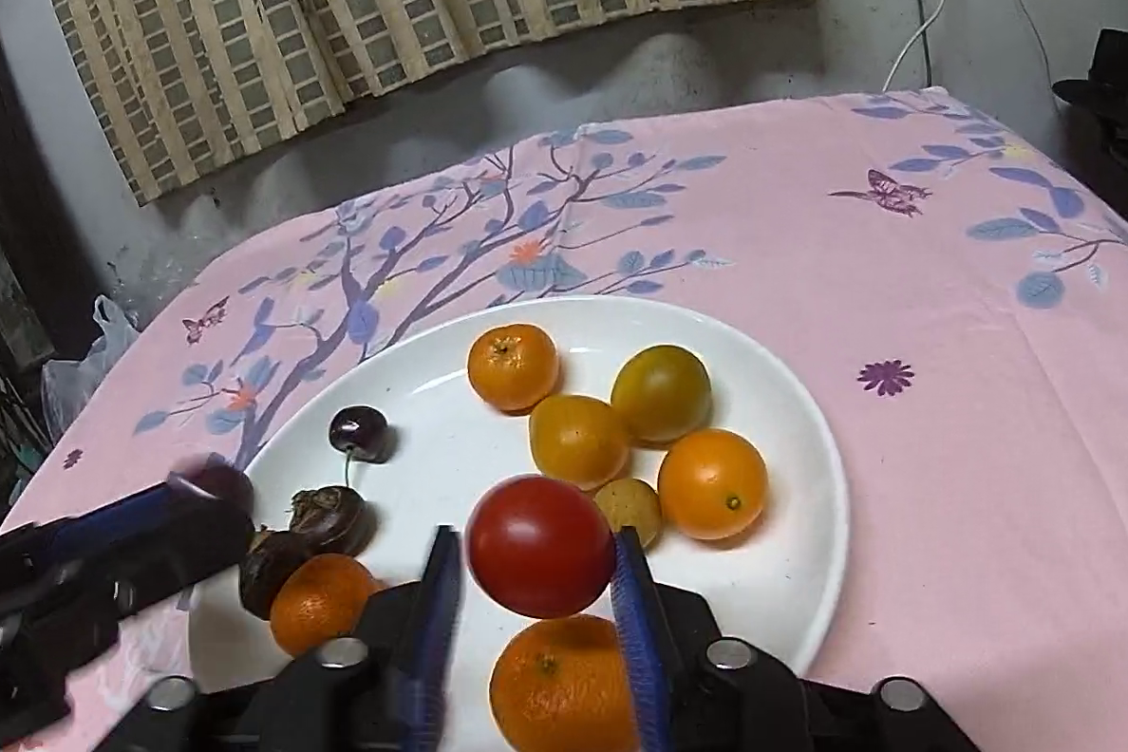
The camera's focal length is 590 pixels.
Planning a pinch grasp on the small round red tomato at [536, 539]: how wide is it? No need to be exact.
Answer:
3 centimeters
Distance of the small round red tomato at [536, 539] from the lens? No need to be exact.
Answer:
11 centimeters
